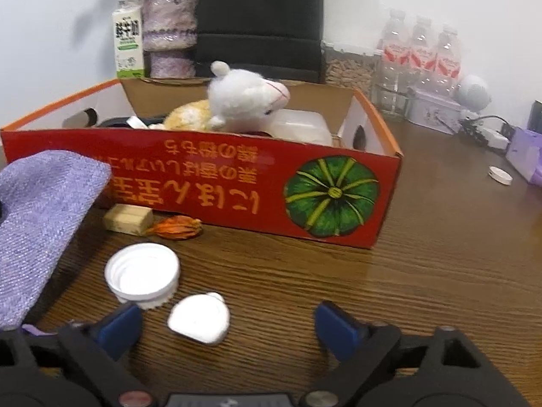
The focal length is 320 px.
the plush sheep at (x=242, y=101) distance from the white plastic container at (x=297, y=127) = 82 millimeters.
the small white earbud case width = 30 millimeters.
the small tan block camera range = 220 millimeters.
viewer distance to the white plastic container = 290 millimeters.
larger camera distance the plush sheep or the small white earbud case = The plush sheep.
foreground pick, the white jar lid vs the dried orange flower = The white jar lid.
the box camera depth = 207 millimeters.
